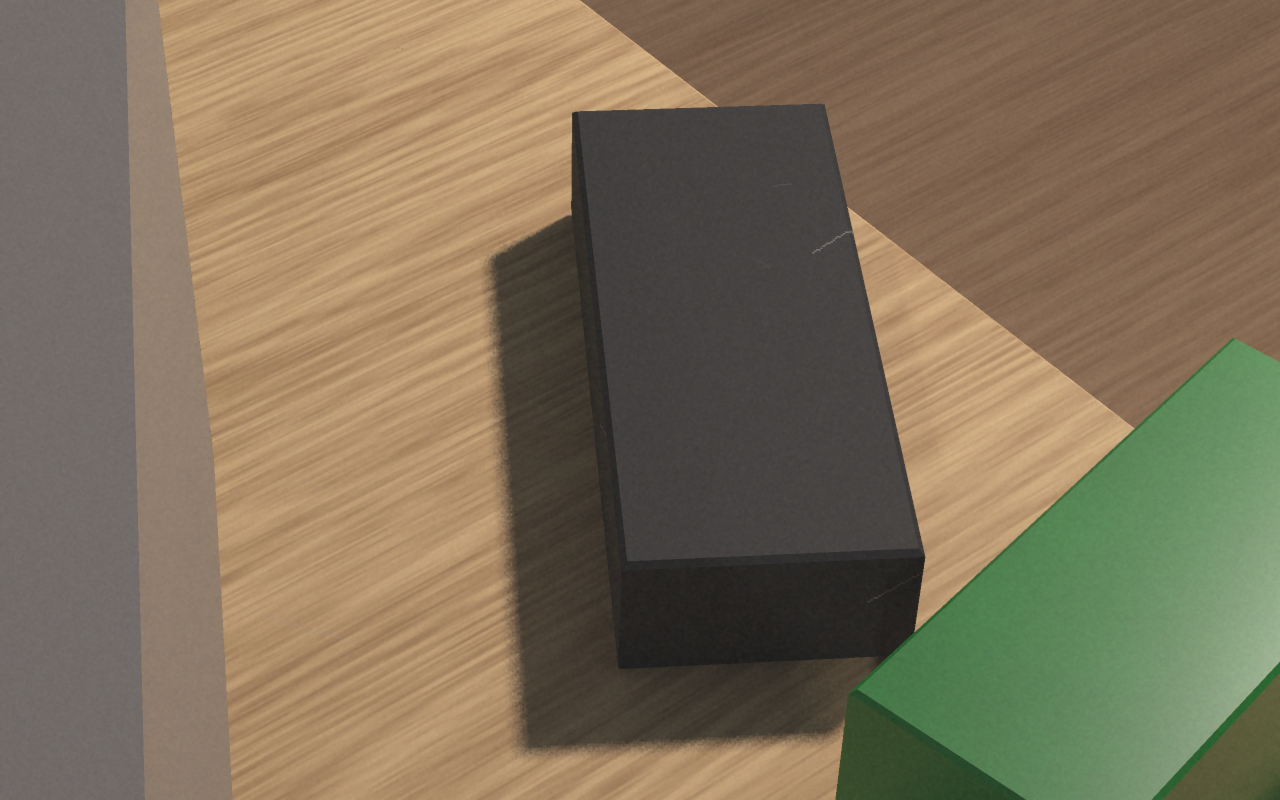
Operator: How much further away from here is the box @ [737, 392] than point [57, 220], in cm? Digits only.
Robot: 13.3
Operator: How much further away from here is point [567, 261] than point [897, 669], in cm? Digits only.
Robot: 10.8
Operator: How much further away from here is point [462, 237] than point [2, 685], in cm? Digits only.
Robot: 22.2
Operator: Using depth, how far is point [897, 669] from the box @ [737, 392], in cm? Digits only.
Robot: 6.8
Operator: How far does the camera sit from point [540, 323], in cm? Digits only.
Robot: 38.7
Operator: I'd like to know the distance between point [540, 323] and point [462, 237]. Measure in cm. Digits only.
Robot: 2.3
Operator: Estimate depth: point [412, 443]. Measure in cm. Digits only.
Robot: 36.8
